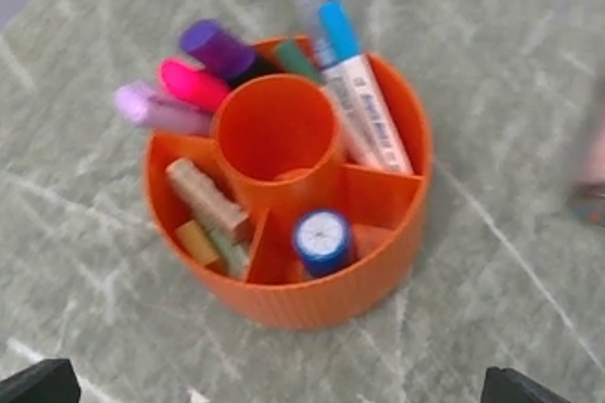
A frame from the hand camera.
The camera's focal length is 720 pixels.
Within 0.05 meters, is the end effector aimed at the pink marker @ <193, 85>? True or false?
False
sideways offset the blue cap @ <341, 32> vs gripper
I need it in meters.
Should be 0.021 meters right.
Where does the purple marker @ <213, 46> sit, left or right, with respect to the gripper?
Easy: left.
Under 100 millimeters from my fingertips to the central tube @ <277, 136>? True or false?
False
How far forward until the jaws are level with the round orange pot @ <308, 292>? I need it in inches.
It's 5.7 inches.
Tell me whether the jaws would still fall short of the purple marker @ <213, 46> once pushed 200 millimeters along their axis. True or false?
True
